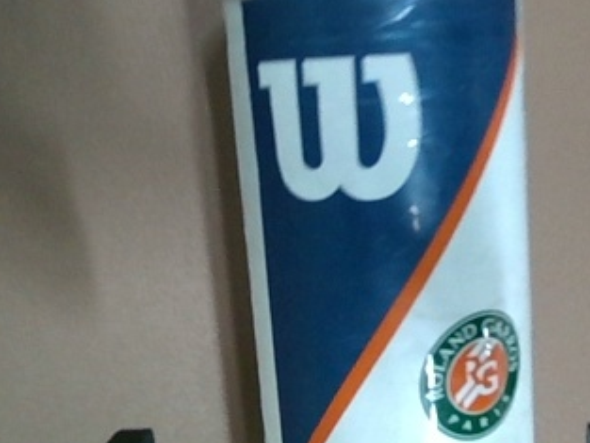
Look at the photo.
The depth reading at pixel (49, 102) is 20.9 cm.
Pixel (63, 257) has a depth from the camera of 21.8 cm.
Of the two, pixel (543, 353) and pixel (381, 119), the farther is pixel (543, 353).
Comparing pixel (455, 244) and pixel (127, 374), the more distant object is pixel (127, 374).
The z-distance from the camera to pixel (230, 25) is 16.7 cm.
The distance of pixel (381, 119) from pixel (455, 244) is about 3.2 cm.
